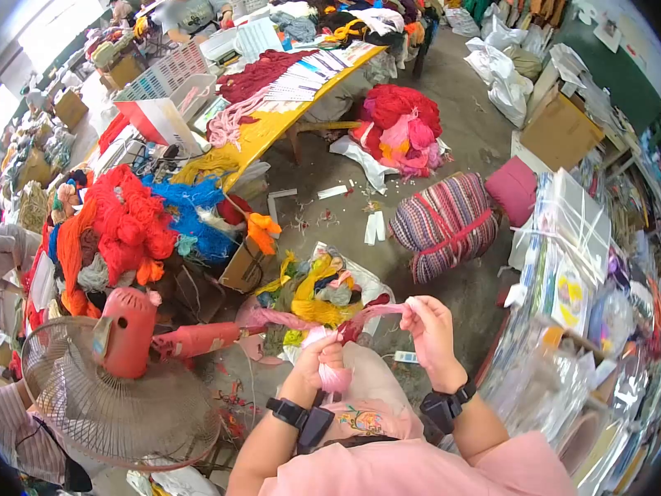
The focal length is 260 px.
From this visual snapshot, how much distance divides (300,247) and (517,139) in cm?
191.7

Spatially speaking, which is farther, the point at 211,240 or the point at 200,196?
the point at 211,240

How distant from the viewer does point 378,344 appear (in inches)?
46.03

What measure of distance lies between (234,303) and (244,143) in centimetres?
80.4

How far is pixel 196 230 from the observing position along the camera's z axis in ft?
2.46

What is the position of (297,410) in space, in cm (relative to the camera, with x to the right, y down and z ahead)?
(-5.1, 25.0, 33.3)

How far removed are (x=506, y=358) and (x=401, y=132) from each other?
115.0cm

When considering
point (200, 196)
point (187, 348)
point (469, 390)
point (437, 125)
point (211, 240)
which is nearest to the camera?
point (469, 390)

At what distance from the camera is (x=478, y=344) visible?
46.33 inches

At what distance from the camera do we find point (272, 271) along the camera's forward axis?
4.450 ft

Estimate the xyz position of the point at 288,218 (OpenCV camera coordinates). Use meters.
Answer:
(-0.225, -0.157, 1.360)

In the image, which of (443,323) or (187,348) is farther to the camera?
(187,348)

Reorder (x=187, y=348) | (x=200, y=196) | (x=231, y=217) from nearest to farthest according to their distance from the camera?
(x=187, y=348), (x=200, y=196), (x=231, y=217)

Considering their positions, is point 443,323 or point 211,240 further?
point 211,240

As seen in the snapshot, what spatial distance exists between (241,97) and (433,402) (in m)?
1.17

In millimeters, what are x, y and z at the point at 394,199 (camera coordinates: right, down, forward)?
(362, -274, 1387)

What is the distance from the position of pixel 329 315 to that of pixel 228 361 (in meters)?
0.58

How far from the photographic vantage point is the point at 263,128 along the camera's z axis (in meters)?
0.88

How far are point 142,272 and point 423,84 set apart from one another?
82.64 inches

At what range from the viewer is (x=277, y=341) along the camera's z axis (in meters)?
1.10

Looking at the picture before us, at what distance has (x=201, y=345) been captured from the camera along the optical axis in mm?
538

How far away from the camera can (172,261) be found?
0.92 metres

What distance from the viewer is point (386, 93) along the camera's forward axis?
1.10m
